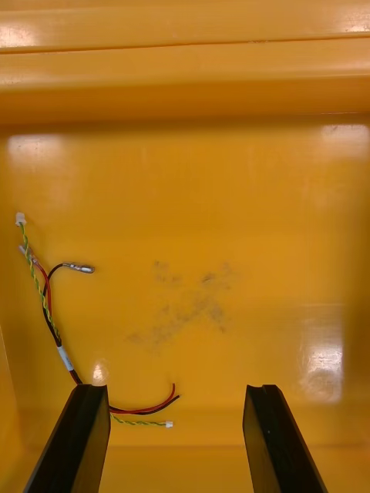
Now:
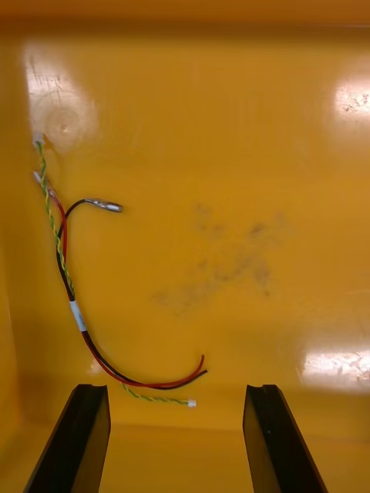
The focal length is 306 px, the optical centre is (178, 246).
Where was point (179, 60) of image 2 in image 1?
[131, 151]
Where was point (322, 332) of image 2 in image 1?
[272, 356]
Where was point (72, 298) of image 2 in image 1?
[59, 344]
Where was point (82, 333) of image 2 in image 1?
[70, 372]
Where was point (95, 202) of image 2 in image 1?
[71, 265]
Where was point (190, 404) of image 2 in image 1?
[168, 425]
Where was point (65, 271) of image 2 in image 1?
[51, 323]
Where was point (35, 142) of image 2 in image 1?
[18, 222]
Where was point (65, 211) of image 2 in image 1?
[47, 274]
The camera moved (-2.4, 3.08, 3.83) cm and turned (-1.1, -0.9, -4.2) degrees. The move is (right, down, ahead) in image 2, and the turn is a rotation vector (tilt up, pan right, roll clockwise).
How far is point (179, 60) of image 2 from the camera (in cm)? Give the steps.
Match in image 1: (131, 151)
Lens distortion: small
Without the rotation = (131, 151) rotated by (1.1, 0.9, 4.2) degrees = (143, 142)
Shift in y = 142 - 60 = 82 px
Pixels from centre = 142 - 246 = -104 px
Depth = (focal length * move down - pixels from centre * move ahead) / shift = (306 * 3.08 - (-104) * 3.83) / 82 = (942.48 - (-398.32)) / 82 = 1340.8 / 82 = 16.4 cm
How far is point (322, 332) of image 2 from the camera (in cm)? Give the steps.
Match in image 1: (272, 356)
Lens distortion: small
Without the rotation = (272, 356) rotated by (1.1, 0.9, 4.2) degrees = (269, 357)
Shift in x = 269 - 322 = -53 px
Pixels from centre = 269 - 178 = 91 px
Depth = (focal length * move right - pixels from centre * move ahead) / shift = (306 * (-2.4) - 91 * 3.83) / (-53) = (-734.4 - 348.53) / (-53) = -1082.93 / (-53) = 20.4 cm
